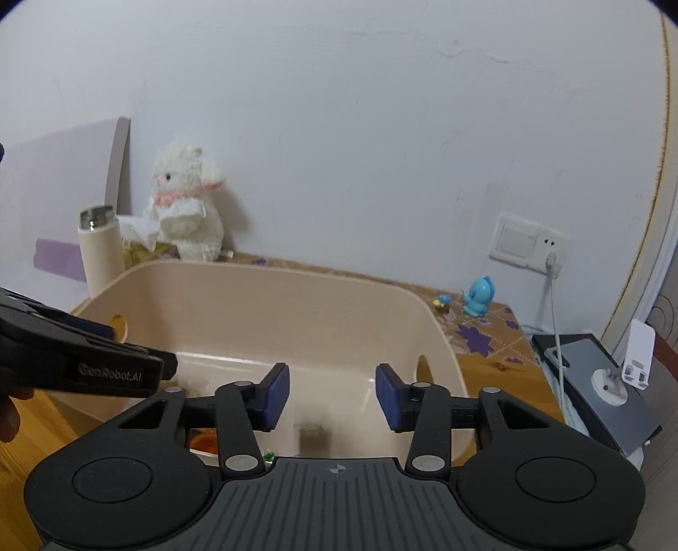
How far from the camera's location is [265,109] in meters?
0.48

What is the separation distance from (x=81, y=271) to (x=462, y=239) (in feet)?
2.79

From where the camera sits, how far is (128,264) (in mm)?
409

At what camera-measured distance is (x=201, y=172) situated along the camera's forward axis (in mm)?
473

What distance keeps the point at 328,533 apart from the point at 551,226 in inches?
25.51

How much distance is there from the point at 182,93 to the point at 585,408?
0.95 m

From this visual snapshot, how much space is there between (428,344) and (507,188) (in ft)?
1.31

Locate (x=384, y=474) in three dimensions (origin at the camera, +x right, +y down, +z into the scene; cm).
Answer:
(0.9, 3.5, 5.5)

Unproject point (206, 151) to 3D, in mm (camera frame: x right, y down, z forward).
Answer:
(-259, -284, 533)

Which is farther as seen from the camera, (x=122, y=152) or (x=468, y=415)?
(x=122, y=152)

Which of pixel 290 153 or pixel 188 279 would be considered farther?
pixel 290 153

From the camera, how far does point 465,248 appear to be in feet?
1.83

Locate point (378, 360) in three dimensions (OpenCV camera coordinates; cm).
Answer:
(4.3, 6.8, 33.8)

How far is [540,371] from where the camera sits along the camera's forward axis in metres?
0.41

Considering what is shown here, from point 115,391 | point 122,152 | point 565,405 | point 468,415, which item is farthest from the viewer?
point 122,152

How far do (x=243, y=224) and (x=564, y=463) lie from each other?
62.7 cm

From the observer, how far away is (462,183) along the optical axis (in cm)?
50.3

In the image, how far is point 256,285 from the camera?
0.31 metres

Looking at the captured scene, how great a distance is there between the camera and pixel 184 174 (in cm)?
46.0

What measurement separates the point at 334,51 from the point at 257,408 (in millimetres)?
559

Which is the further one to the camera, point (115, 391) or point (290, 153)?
point (290, 153)

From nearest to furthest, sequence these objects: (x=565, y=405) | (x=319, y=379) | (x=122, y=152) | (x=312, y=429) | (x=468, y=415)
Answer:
(x=468, y=415) < (x=312, y=429) < (x=319, y=379) < (x=565, y=405) < (x=122, y=152)

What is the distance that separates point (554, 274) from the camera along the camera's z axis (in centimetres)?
52.3
